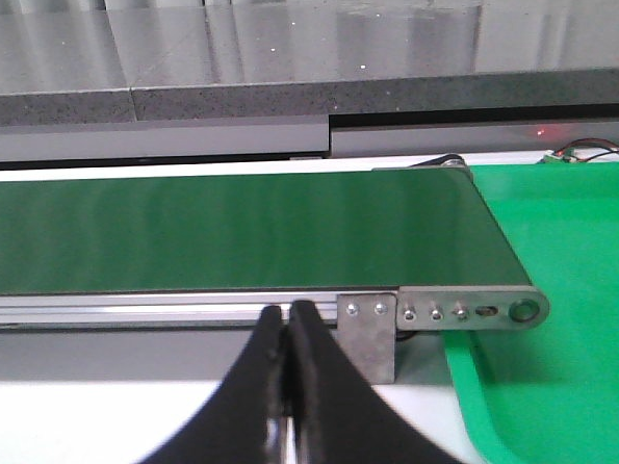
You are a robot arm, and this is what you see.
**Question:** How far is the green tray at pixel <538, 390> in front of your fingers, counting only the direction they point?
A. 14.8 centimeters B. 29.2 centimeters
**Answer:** A

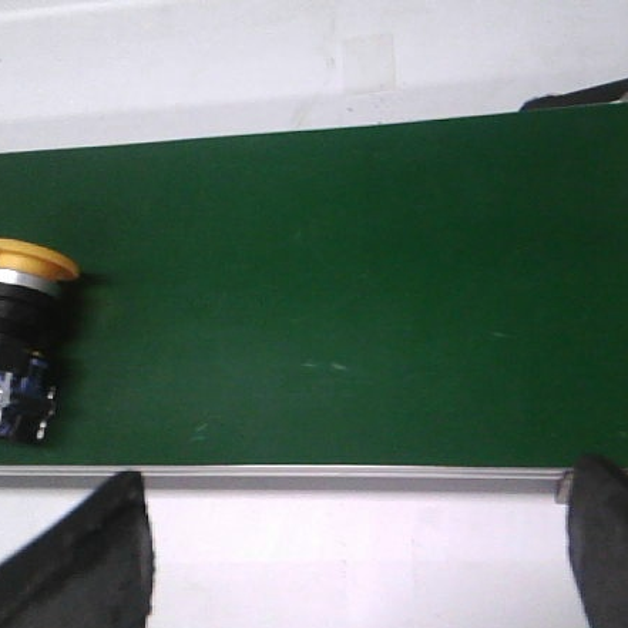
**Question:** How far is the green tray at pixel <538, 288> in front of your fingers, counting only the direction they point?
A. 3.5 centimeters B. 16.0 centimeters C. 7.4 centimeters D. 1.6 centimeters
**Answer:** B

